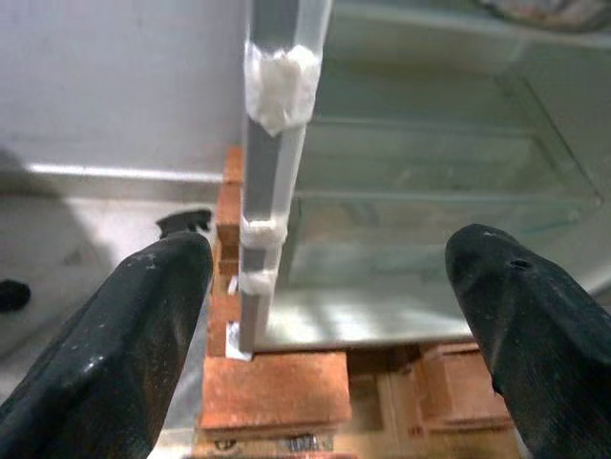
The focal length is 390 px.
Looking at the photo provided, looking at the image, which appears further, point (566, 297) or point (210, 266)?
point (210, 266)

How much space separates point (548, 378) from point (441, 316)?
0.547m

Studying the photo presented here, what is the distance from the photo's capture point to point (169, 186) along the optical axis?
33.97 inches

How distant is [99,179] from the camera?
83.5 centimetres

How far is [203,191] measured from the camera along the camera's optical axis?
882 millimetres

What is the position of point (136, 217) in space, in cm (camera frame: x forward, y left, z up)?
(86.5, 37.9, 3.0)

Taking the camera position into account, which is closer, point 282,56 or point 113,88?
point 282,56

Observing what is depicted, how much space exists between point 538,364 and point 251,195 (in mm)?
202

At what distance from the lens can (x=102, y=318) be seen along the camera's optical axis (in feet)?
0.197

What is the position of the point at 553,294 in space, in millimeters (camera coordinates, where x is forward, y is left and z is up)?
(66, -42, -11)

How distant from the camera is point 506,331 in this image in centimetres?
7.5

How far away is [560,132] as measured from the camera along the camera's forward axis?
0.492 m

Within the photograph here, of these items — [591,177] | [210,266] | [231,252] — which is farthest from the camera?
[231,252]

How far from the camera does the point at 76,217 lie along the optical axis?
0.848m

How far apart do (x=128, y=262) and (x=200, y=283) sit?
2.3 centimetres

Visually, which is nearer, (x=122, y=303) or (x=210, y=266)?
(x=122, y=303)

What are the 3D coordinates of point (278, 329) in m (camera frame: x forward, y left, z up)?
(0.533, 0.038, -0.135)

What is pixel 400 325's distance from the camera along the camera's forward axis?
22.12 inches

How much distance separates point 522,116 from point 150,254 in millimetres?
594

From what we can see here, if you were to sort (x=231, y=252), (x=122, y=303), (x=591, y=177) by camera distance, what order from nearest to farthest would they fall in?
(x=122, y=303) < (x=591, y=177) < (x=231, y=252)

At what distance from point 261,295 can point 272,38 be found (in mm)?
257

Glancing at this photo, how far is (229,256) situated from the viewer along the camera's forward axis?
0.755m

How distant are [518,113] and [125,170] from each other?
747 mm
